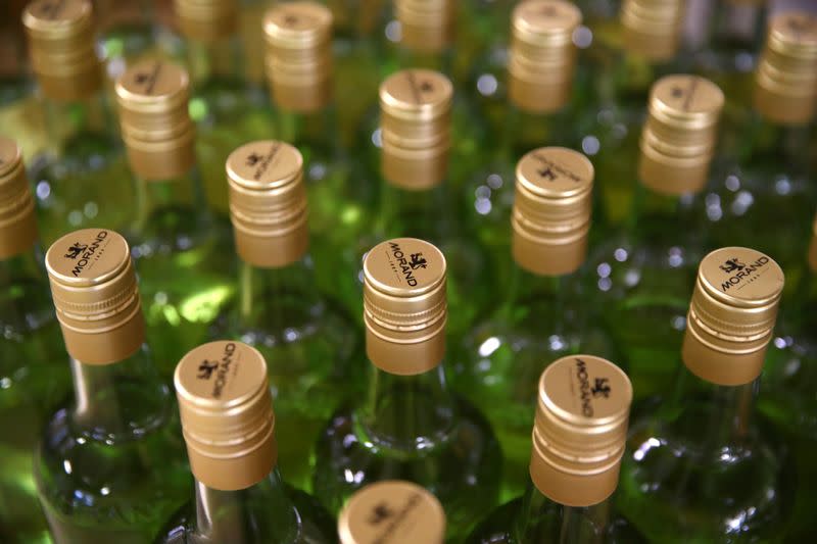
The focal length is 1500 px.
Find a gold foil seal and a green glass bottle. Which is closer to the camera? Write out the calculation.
Gold foil seal: pixel (580, 430), depth ≈ 47.3 cm
Green glass bottle: pixel (535, 303), depth ≈ 60.3 cm
Comparison: 47.3 < 60.3
Closer to the camera: gold foil seal
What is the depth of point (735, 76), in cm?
74.1
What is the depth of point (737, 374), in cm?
52.0
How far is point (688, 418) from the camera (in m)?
0.571
